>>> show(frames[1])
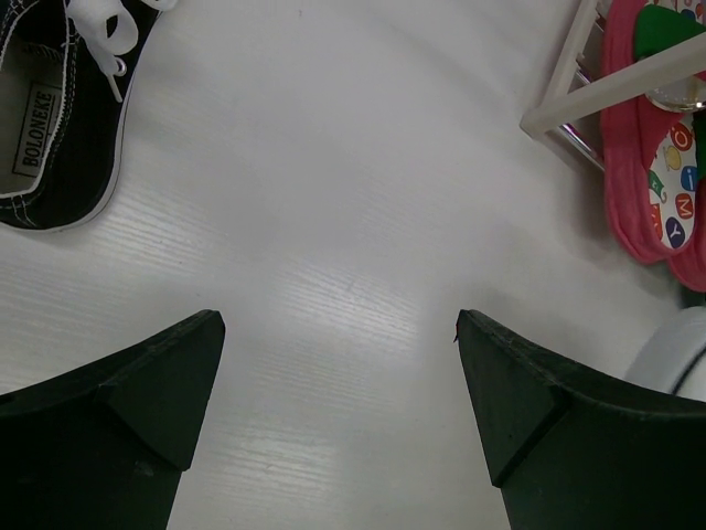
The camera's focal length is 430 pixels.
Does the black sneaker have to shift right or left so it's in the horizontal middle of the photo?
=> Right.
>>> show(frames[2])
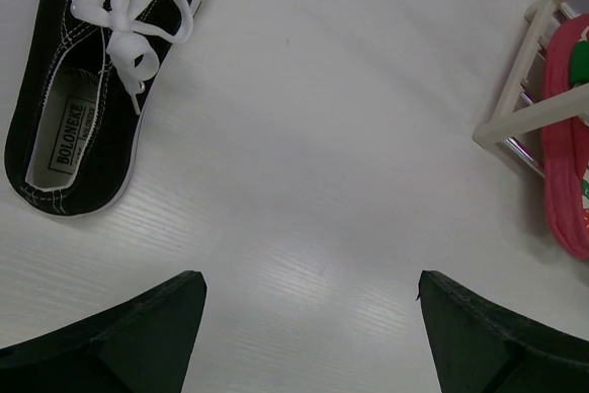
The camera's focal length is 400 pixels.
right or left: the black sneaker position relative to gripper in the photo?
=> Left.
